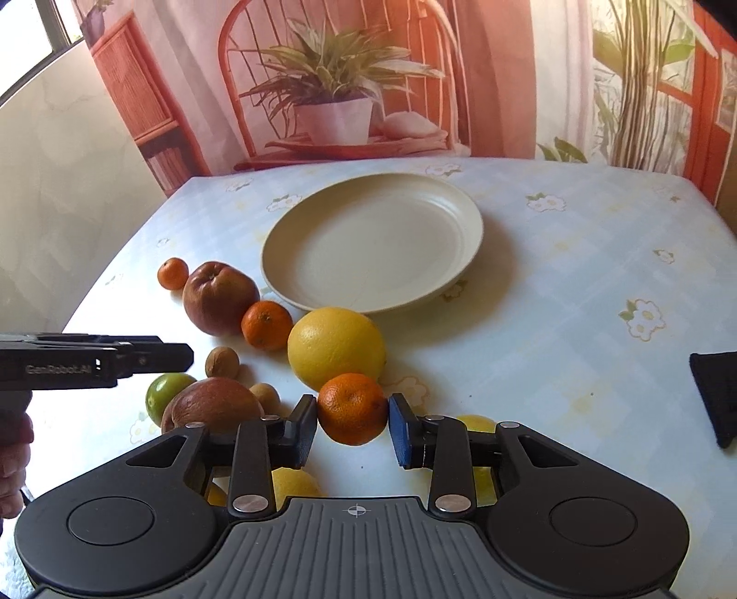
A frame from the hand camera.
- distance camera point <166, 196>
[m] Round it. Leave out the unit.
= 0.79
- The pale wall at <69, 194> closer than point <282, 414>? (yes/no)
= No.
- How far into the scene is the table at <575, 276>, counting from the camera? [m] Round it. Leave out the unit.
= 0.24
